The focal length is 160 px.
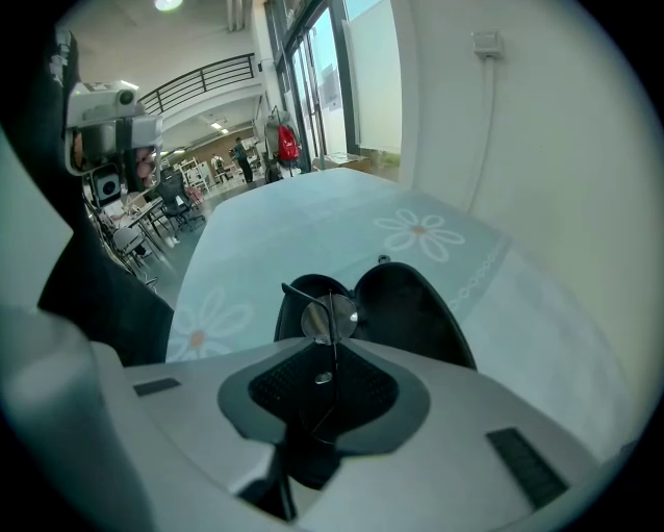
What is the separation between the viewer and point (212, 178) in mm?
3414

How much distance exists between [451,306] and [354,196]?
1.085 ft

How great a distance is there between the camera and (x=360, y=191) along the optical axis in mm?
400

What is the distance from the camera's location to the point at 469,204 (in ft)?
1.422

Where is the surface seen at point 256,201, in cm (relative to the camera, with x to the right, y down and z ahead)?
(-24.2, -20.7, 45.1)

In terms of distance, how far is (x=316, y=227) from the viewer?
29.0 cm

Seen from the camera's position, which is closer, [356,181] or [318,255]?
[318,255]

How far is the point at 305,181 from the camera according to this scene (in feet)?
1.765

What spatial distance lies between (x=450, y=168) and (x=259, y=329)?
72.6 cm

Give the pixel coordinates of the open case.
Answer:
[400,302]

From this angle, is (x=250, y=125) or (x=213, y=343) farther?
(x=250, y=125)

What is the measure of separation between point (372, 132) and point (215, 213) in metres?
1.408

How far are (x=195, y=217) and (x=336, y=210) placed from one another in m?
3.399

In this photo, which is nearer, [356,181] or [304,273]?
[304,273]

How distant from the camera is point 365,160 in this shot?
3.342ft

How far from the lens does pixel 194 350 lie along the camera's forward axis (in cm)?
13.9

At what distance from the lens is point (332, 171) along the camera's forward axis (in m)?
0.617

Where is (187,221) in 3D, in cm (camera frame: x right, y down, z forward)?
(-266.8, -81.7, 221.4)

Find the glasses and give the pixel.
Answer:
[328, 320]
